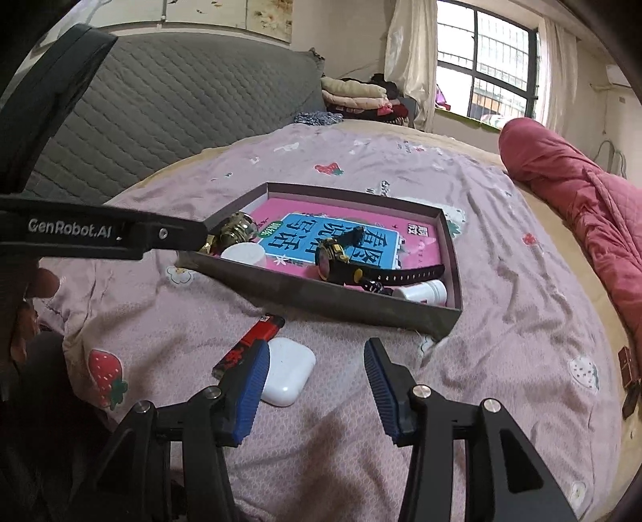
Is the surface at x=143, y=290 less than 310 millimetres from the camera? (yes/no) Yes
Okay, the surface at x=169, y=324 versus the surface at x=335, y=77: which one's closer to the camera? The surface at x=169, y=324
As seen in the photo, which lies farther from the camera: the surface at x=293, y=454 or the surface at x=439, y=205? The surface at x=439, y=205
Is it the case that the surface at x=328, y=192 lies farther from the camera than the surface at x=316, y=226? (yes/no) Yes
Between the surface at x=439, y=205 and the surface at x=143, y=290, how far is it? Roughly 520 millimetres
